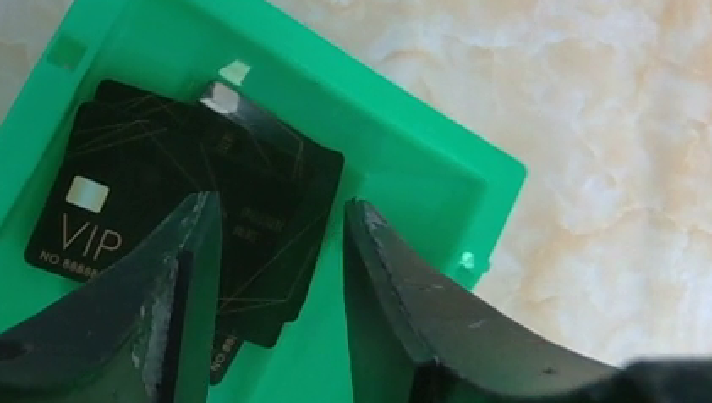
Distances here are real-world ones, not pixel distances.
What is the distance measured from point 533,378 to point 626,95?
28.9 centimetres

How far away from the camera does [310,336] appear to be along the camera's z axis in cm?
23.8

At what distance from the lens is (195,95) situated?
9.28 inches

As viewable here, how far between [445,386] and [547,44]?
9.90 inches

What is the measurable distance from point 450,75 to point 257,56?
0.12m

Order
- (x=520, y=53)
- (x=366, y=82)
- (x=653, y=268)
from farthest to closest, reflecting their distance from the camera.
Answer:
(x=653, y=268) > (x=520, y=53) > (x=366, y=82)

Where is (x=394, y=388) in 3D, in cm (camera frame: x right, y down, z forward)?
(0.4, 2.0, 8.4)

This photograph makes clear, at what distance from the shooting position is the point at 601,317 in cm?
30.9

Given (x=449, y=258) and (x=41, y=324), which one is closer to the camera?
(x=41, y=324)

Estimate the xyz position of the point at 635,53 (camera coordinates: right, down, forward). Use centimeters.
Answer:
(11.3, -6.1, 30.8)

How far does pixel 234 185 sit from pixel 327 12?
71 millimetres

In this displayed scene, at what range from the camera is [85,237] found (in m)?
0.22

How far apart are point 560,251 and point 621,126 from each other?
58 mm

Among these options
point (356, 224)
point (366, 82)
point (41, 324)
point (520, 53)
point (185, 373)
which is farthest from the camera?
point (520, 53)

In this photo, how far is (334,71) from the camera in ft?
0.58

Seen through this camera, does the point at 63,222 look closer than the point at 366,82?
No

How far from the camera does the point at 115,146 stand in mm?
223

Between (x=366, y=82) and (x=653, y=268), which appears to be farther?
(x=653, y=268)

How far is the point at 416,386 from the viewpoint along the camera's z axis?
7.2 cm

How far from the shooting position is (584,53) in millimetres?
298

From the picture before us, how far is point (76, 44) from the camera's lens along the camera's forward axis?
15.4 cm

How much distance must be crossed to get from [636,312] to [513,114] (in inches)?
3.86

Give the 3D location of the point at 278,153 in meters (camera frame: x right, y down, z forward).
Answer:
(-0.026, -0.016, 0.242)
